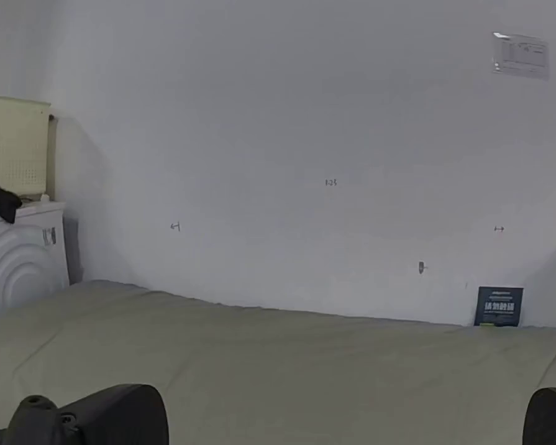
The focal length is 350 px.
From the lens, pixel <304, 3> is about 46.0 in away.
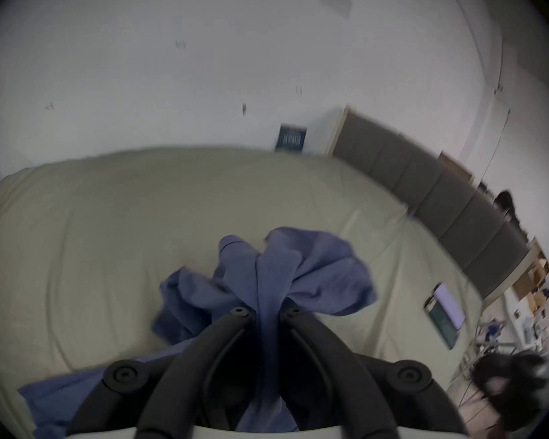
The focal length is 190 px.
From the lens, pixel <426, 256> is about 19.2 in away.
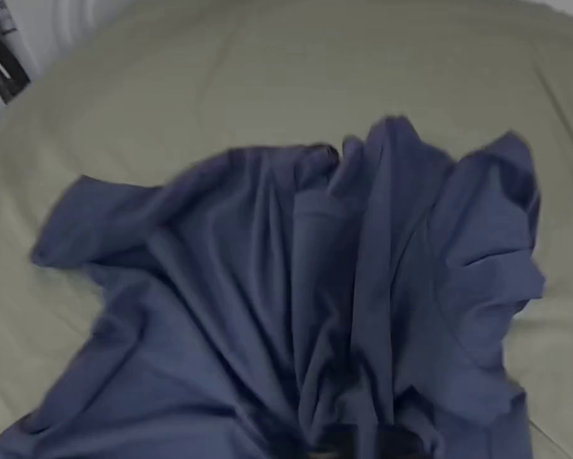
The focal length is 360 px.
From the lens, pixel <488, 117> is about 13.3 in away.
